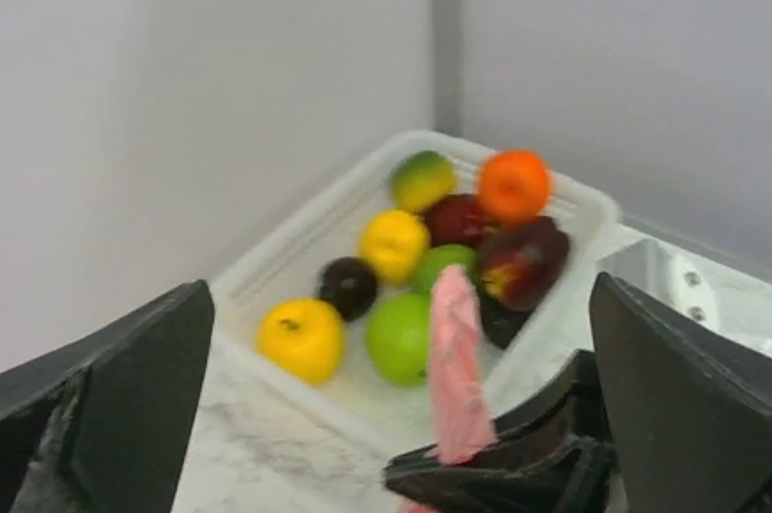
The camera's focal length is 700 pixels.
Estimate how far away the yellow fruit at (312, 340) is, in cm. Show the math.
True span ≈ 7.5 cm
Opposite edges: (266, 317), (342, 355)
Span in pixels = √((342 - 266)² + (355 - 317)²) = 85 px
Distance = focal length × true span / span in pixels = 700 × 7.5 / 85 = 61.8 cm
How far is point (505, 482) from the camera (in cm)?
29.8
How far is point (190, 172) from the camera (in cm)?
64.3
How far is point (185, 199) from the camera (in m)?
0.65
